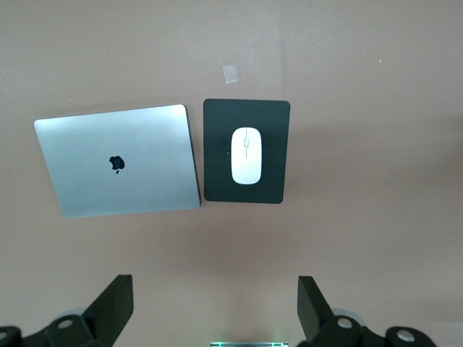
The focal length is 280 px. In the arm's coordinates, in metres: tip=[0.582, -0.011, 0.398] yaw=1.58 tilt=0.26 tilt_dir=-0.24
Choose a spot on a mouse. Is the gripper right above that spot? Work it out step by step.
Mouse: at (247, 140)
Where the gripper would land: (241, 140)
Offset right in the picture ≈ 0.011 m
Offset up in the picture ≈ 0.000 m
Picture right, in the arm's axes = (cos(yaw), sin(yaw)) = (cos(1.58), sin(1.58)) = (-0.009, 1.000)
Picture up, in the arm's axes = (-sin(yaw), cos(yaw)) = (-1.000, -0.009)
Move = offset right · picture right + offset up · picture up = 0.011 · (-0.009, 1.000) + 0.000 · (-1.000, -0.009) = (0.000, 0.011) m
Target = tip + move = (0.582, -0.011) + (0.000, 0.011) = (0.582, 0.000) m
Distance to move = √(0.000² + 0.011²) = 0.011 m
Lined up (within 0.02 m)? 0.011 < 0.02, so yes
